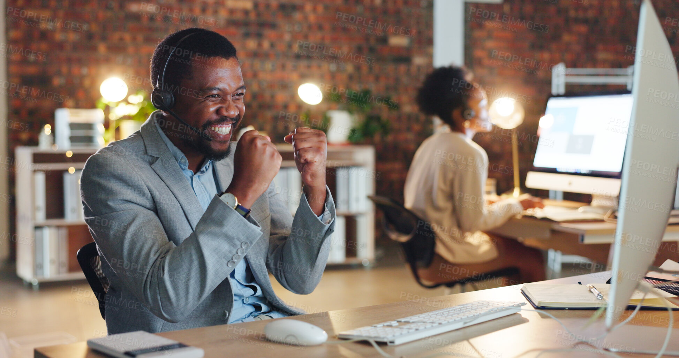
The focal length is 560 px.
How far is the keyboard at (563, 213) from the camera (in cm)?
230.9
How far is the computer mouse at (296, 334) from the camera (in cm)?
85.6
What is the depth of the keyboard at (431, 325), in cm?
91.7
